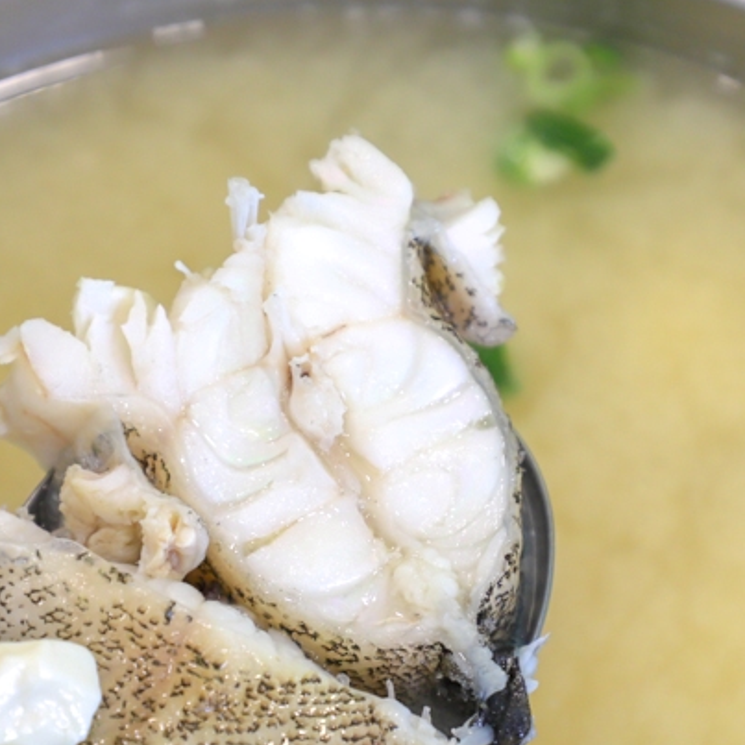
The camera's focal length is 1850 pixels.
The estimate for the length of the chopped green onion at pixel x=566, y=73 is 1.7 centimeters.
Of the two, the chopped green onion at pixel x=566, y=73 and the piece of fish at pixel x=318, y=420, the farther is the chopped green onion.
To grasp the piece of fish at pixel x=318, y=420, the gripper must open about 5.2 centimeters.
